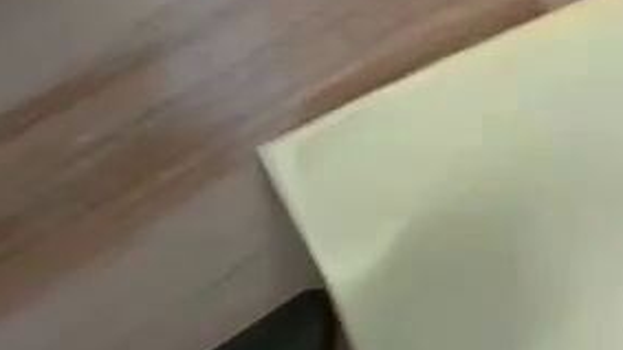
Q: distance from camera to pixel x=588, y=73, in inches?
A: The depth is 4.6 inches.
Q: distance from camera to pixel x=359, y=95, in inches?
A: The depth is 4.4 inches.
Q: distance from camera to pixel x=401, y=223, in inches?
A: The depth is 4.4 inches.
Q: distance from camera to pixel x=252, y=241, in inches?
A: The depth is 4.3 inches.
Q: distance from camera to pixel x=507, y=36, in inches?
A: The depth is 4.5 inches.
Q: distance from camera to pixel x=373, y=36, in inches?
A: The depth is 4.3 inches.
